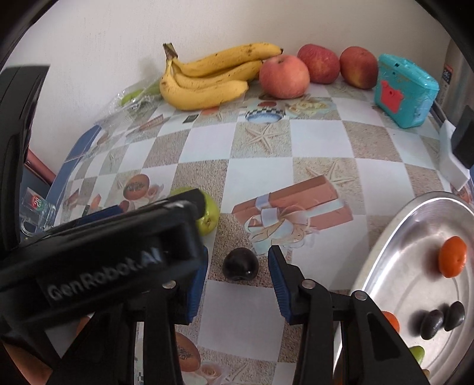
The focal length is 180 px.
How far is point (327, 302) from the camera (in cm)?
5.9
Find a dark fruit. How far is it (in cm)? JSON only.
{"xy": [240, 262], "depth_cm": 12.1}
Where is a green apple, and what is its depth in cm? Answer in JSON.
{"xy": [206, 224], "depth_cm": 13.8}
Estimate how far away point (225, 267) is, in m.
0.125
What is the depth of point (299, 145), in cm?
17.5
